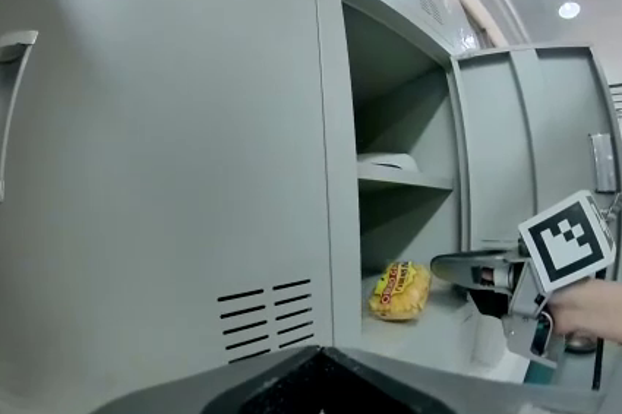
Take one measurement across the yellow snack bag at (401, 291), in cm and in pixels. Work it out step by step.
Physical size ≈ 7.8 cm
Endpoints: (371, 291), (428, 291)
Apparent size = 428 − 371 = 57 px
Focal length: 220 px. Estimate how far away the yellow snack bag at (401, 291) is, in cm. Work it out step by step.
Distance from the camera = focal length × physical size / apparent size = 220 × 7.8 / 57 = 30.1 cm
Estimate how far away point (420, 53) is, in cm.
27.8
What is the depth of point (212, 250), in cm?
11.9
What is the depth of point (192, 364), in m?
0.112
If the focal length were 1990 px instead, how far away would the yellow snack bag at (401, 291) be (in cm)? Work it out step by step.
Distance from the camera = focal length × physical size / apparent size = 1990 × 7.8 / 57 = 272.3 cm
